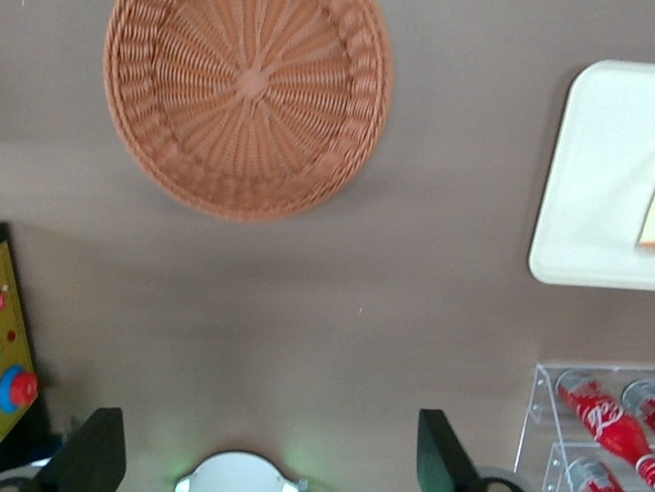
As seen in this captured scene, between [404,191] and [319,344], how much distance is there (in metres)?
0.237

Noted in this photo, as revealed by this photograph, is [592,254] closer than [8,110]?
No

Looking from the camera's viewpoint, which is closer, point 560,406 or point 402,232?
point 402,232

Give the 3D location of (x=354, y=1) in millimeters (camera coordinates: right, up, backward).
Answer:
(26, 240, -496)

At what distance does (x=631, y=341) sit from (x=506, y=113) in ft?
1.216

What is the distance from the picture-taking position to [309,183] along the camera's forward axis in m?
0.568

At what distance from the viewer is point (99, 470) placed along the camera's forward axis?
128 millimetres

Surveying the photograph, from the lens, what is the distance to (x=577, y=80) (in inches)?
22.36

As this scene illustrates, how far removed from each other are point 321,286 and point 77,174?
329mm

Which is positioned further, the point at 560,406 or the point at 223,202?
the point at 560,406

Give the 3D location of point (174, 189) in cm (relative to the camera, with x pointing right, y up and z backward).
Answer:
(-16.8, 6.1, -54.2)

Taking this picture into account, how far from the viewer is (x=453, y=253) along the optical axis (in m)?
0.639

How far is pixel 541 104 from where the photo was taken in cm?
57.9

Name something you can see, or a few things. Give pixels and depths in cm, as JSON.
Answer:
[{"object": "tray", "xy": [605, 198], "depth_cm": 61.8}, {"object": "basket", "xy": [247, 76], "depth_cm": 54.9}]

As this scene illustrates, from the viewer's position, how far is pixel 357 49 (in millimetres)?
530

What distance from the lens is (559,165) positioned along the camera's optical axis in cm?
60.1

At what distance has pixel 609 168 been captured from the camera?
605 mm

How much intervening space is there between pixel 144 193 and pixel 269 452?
1.387ft
